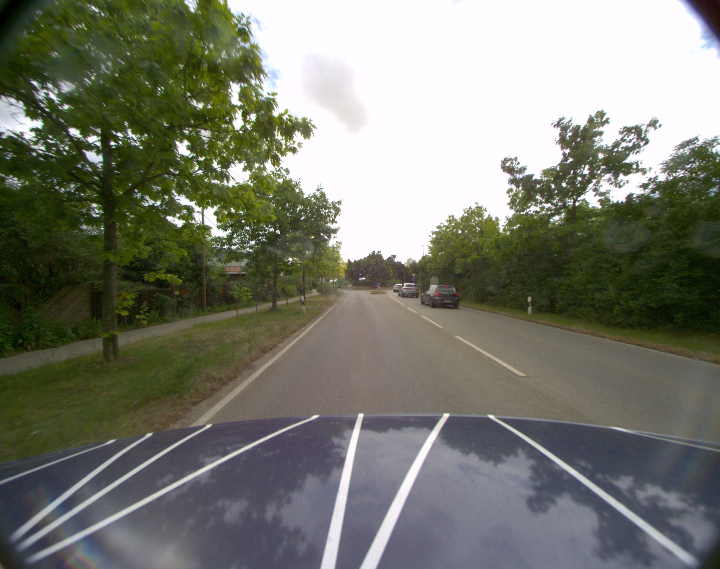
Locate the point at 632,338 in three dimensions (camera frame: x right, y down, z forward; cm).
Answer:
(901, 169, 840)

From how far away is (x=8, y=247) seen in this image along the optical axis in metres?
6.73

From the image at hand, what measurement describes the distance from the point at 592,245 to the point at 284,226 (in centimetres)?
1254

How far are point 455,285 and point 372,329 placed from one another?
19425 millimetres

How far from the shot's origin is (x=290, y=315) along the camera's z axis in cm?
1286

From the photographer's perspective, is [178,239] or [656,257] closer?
[178,239]

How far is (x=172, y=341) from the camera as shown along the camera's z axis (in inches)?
305

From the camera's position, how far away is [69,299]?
8.87 meters

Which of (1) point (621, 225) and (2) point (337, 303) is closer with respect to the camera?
(1) point (621, 225)

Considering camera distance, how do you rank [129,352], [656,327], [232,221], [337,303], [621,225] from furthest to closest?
[337,303] > [621,225] > [656,327] > [129,352] > [232,221]

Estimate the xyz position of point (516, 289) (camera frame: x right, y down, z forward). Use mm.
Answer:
(8913, 100, 14519)

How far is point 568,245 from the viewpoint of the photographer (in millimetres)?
12020

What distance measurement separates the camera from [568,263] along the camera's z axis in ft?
36.3

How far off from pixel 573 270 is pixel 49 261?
1858 centimetres

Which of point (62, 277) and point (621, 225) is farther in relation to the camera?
point (621, 225)

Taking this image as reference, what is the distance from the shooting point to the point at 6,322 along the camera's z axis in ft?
21.7

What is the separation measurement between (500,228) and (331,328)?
51.0 feet

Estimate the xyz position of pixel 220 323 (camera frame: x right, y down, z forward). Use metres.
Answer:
(-6.27, 1.62, 11.24)

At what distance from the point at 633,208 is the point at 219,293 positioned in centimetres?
2123

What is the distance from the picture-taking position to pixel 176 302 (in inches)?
513

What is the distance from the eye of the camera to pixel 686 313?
7192 mm

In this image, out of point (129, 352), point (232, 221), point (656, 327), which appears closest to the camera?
point (232, 221)

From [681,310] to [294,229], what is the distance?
14.0 meters
